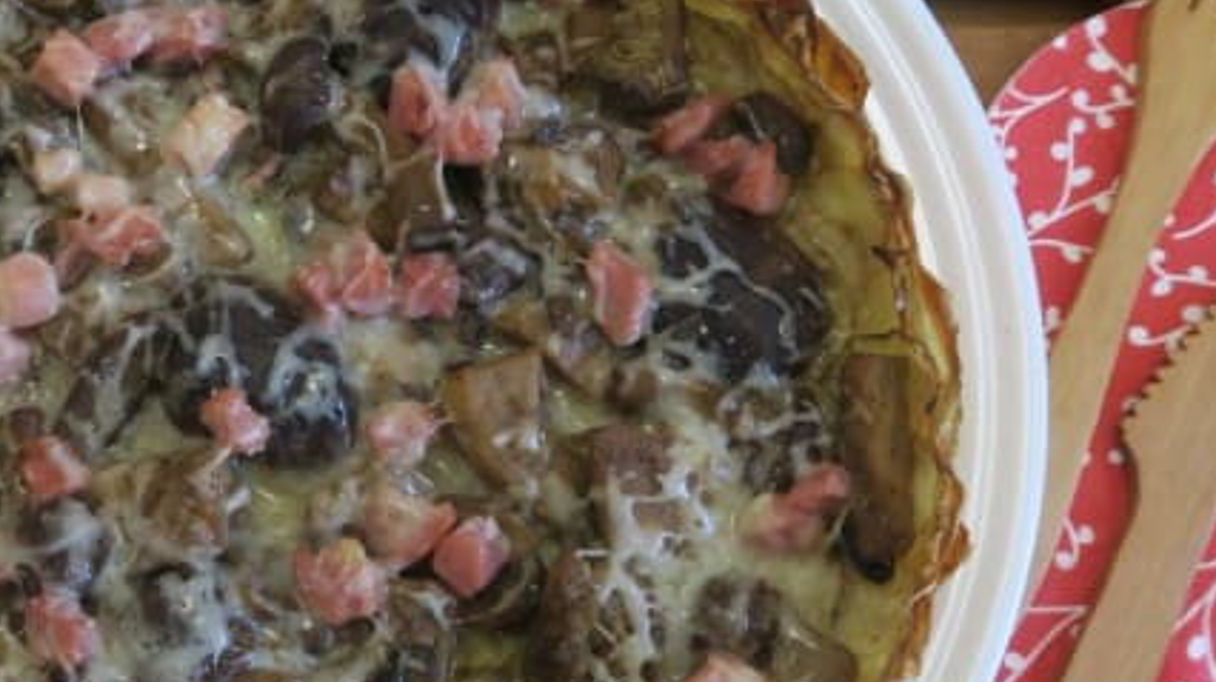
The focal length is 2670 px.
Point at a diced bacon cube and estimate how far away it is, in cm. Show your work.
Location: (797, 512)
Opposite edges: (749, 543), (849, 480)
Span in the image = sqrt((849 - 749)^2 + (543 - 480)^2) = 118 px
Actual span: about 2.2 cm
Depth = focal length * actual span / span in the image = 2670 * 2.2 / 118 = 49.8 cm
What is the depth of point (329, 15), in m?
0.529
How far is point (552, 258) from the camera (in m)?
0.518
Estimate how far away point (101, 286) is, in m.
0.514
